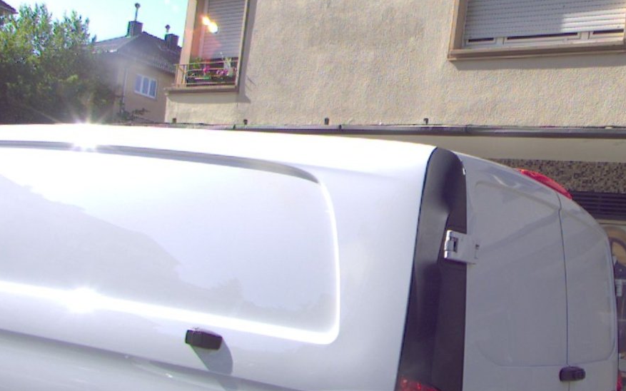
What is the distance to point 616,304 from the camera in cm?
255

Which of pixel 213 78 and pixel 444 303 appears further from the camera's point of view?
pixel 213 78

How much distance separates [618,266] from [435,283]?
144 cm

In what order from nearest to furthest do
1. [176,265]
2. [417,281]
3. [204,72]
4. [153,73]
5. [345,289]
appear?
[417,281] < [345,289] < [176,265] < [204,72] < [153,73]

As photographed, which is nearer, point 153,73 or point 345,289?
point 345,289

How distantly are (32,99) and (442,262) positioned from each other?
36016mm

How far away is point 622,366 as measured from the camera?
2534mm

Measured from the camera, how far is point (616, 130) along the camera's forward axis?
7.45 m

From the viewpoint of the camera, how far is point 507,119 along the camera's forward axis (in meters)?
8.37

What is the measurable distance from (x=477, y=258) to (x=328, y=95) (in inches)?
350

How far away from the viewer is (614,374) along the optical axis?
2.46m

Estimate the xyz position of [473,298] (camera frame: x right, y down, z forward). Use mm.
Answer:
(393, 240, 1669)

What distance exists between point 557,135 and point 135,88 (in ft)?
149

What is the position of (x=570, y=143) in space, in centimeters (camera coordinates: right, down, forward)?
(261, -53, 690)

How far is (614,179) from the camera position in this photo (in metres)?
7.40

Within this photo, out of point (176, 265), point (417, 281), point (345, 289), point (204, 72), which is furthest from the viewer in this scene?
point (204, 72)

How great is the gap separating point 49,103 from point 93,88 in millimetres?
15265

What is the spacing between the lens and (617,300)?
8.44ft

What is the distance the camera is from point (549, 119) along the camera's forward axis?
8.02m

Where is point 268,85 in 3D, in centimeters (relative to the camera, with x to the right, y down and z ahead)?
(-62, -156, 1109)

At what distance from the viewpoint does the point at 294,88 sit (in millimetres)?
10776

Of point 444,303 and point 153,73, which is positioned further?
point 153,73

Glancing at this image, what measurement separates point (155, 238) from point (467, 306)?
115cm
